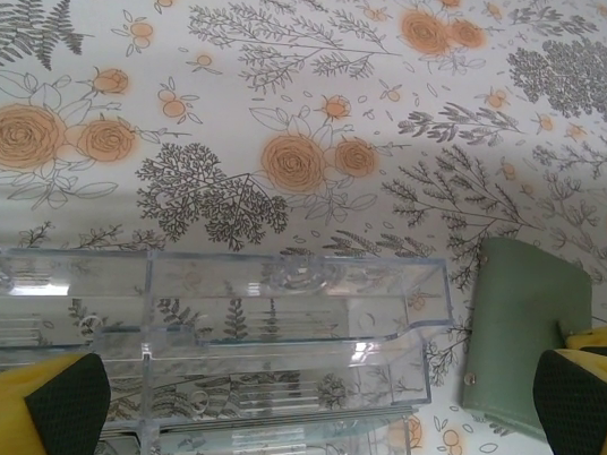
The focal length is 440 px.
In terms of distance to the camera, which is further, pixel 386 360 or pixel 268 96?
pixel 268 96

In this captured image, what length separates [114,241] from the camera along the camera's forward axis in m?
0.224

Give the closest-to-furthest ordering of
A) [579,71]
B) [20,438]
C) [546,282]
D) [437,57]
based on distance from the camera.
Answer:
1. [20,438]
2. [546,282]
3. [437,57]
4. [579,71]

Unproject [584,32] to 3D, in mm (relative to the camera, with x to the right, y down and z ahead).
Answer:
(270, -187, 408)

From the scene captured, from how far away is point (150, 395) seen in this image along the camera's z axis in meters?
0.204

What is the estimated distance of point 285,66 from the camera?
294mm

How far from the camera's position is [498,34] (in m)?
0.370

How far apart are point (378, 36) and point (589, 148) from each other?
0.193 m

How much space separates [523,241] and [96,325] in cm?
26.3

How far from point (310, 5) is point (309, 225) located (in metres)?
0.177

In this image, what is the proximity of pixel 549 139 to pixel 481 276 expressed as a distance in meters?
0.147

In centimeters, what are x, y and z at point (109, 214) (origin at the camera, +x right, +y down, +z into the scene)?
(-10.0, -0.7, 22.8)

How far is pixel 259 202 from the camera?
0.253 metres

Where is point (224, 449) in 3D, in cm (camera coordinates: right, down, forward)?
(-3.6, 10.1, 20.4)

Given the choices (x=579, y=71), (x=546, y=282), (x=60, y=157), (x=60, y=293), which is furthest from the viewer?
(x=579, y=71)

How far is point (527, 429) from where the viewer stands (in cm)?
24.6

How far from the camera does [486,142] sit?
1.048 ft

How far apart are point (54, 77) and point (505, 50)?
0.341 meters

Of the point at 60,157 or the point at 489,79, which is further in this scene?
the point at 489,79

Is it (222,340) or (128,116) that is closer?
(222,340)

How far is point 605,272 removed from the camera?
0.305 meters

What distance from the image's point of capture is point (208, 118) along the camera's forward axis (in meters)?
0.264

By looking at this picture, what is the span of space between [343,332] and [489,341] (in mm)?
85
